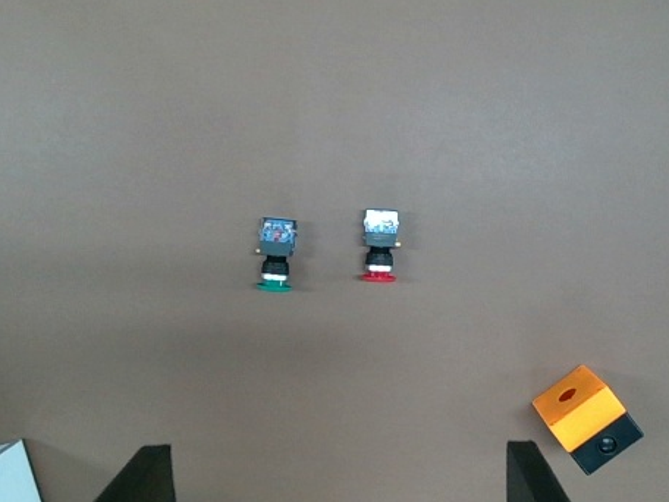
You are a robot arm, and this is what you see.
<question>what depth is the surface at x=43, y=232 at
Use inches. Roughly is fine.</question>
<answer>26</answer>
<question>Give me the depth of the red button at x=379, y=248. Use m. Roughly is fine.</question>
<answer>0.60</answer>
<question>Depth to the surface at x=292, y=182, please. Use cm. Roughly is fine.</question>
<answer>63</answer>
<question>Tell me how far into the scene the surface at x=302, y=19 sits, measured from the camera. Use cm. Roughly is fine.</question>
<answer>61</answer>
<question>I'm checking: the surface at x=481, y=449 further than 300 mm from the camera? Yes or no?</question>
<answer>yes</answer>
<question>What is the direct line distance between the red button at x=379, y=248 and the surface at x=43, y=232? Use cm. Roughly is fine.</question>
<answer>38</answer>
